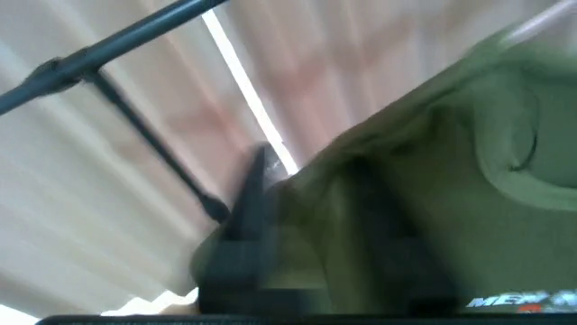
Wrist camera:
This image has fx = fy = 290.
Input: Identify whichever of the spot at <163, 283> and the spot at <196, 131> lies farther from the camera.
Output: The spot at <163, 283>, by depth.
